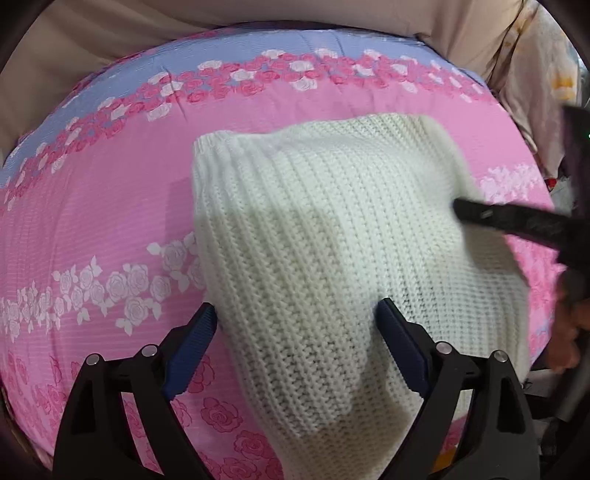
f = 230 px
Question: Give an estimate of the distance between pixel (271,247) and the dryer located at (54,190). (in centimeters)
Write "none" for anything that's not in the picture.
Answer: none

Question: What depth would a depth sensor at the camera report for pixel (156,84)? (in centimeters)
Answer: 24.1

Question: What depth would a depth sensor at the camera report for pixel (309,236)? (in centimeters)
Answer: 11.0

